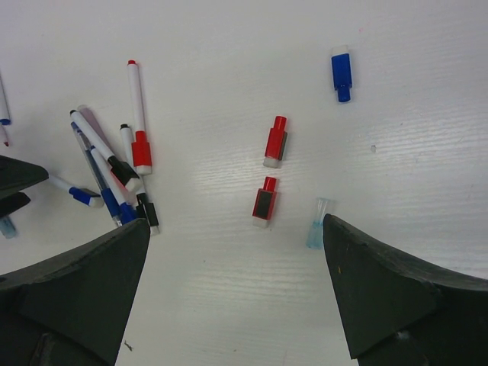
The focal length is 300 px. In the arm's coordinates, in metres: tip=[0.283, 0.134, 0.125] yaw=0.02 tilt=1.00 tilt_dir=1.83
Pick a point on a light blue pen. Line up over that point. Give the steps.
Light blue pen: at (105, 192)
Spot straight below the gripper: (283, 218)
Offset right in the picture ≈ -0.174 m
Offset up in the picture ≈ 0.026 m
Picture right, in the arm's axes = (cos(yaw), sin(yaw)) = (cos(0.02), sin(0.02)) = (1.000, 0.020)
Picture up, in the arm's axes = (-sin(yaw), cos(yaw)) = (-0.020, 1.000)
Move = offset right × picture right + offset up × picture up = -0.174 × (1.000, 0.020) + 0.026 × (-0.020, 1.000) = (-0.175, 0.023) m
New position = tip + move = (0.283, 0.134) + (-0.175, 0.023) = (0.108, 0.157) m
Distance to move = √((-0.175)² + 0.023²) = 0.177 m
Lined up before the move (within 0.02 m)? 0.177 ≥ 0.02, so no
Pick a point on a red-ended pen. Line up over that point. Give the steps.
Red-ended pen: at (141, 150)
Spot straight below the gripper: (283, 218)
Offset right in the picture ≈ -0.127 m
Offset up in the picture ≈ 0.063 m
Picture right, in the arm's axes = (cos(yaw), sin(yaw)) = (cos(0.02), sin(0.02)) = (1.000, 0.020)
Picture up, in the arm's axes = (-sin(yaw), cos(yaw)) = (-0.020, 1.000)
Move = offset right × picture right + offset up × picture up = -0.127 × (1.000, 0.020) + 0.063 × (-0.020, 1.000) = (-0.128, 0.060) m
New position = tip + move = (0.283, 0.134) + (-0.128, 0.060) = (0.155, 0.194) m
Distance to move = √((-0.128)² + 0.060²) = 0.141 m
Lined up before the move (within 0.02 m)? 0.141 ≥ 0.02, so no
